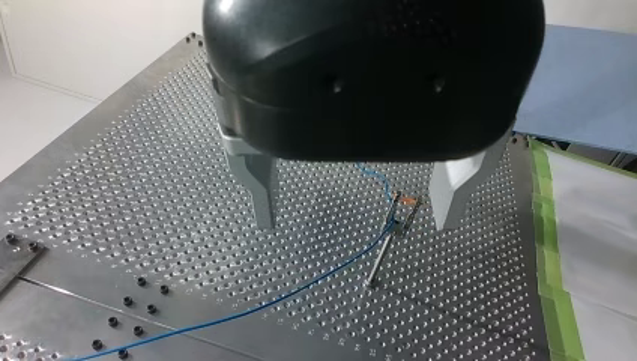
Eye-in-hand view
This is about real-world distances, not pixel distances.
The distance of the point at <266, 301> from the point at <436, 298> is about 24 cm.
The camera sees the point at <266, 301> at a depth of 58 cm.
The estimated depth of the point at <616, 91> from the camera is 108 cm.
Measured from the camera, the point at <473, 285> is 68 cm away.
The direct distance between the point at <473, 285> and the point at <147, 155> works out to 55 cm.
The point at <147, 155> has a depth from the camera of 74 cm.
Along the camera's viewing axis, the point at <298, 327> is 56 cm out.
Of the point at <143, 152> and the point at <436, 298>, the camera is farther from the point at <143, 152>.
